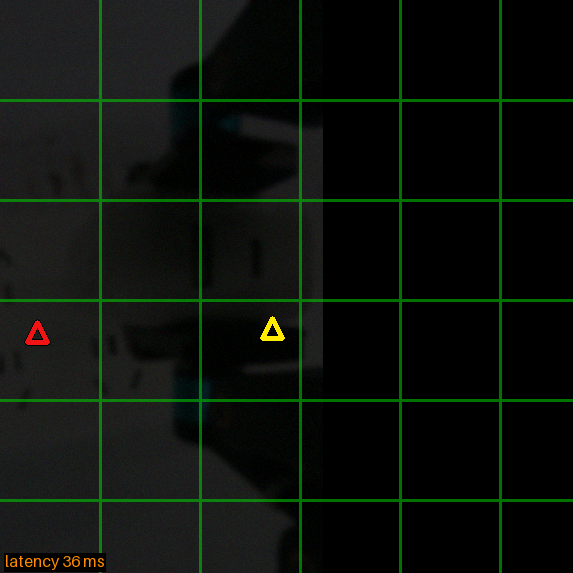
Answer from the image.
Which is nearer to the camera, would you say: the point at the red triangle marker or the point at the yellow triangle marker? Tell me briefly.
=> The point at the yellow triangle marker is nearer the lens.
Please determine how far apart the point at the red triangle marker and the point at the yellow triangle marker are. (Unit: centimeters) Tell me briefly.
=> Just about 9.4 cm.
